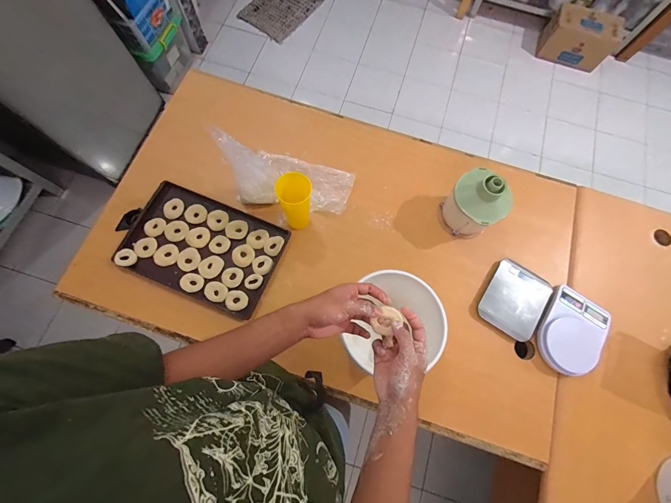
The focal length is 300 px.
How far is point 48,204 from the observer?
1.552 metres

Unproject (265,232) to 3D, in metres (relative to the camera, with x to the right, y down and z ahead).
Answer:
(-0.179, -0.050, 0.774)

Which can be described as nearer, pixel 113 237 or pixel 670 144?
pixel 113 237

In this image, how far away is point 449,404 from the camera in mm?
738

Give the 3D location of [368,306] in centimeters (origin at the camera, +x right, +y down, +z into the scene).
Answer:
(4.7, 8.0, 43.6)

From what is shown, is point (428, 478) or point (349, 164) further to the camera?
point (428, 478)

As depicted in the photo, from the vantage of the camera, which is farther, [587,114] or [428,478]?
[587,114]

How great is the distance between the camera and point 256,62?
1794 mm

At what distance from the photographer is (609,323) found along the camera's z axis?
0.719 metres

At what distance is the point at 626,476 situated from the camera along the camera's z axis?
0.642 meters

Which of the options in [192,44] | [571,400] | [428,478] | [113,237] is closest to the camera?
[571,400]

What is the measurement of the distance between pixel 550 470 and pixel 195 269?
0.922m

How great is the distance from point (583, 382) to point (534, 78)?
1.843m

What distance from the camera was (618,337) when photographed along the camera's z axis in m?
0.714

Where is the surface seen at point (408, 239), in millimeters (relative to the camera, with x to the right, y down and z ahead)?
(193, -33, 801)

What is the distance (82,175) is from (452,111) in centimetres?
203.0

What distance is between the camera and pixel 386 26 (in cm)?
187.2

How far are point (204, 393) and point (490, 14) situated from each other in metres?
2.477

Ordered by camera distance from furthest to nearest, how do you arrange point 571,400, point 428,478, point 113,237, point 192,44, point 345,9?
point 345,9
point 192,44
point 428,478
point 113,237
point 571,400

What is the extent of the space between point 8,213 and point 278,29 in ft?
5.549

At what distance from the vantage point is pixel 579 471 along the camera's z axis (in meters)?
0.639

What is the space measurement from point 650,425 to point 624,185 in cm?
142.2

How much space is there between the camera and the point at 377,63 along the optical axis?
1826mm
